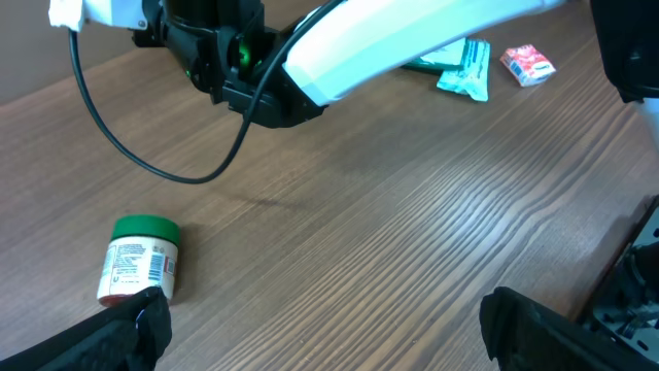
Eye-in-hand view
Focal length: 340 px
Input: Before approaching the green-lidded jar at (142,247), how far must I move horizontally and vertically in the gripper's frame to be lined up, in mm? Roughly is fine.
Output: Left: 184 mm and down: 126 mm
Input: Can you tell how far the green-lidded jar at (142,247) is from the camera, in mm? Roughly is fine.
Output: 327 mm
